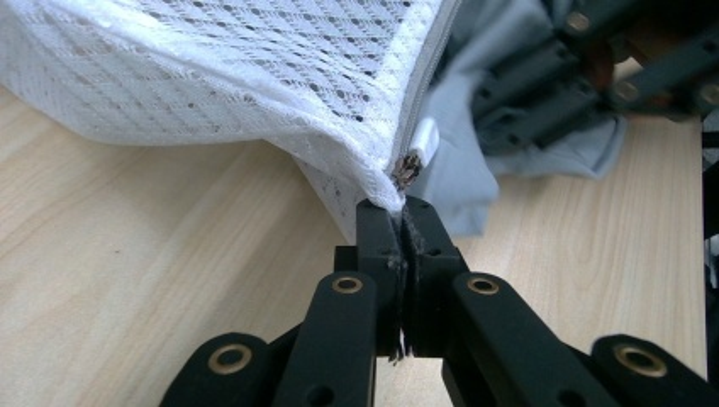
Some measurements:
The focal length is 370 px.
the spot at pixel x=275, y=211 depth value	0.14 metres.
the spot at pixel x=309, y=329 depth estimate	0.06 metres.
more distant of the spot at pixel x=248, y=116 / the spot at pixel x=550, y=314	The spot at pixel x=550, y=314.
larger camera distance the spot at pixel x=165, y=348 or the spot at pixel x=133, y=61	The spot at pixel x=165, y=348.
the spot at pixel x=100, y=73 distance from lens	0.10 metres.
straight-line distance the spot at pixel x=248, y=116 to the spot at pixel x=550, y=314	0.15 metres.
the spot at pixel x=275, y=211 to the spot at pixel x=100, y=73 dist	0.07 metres.
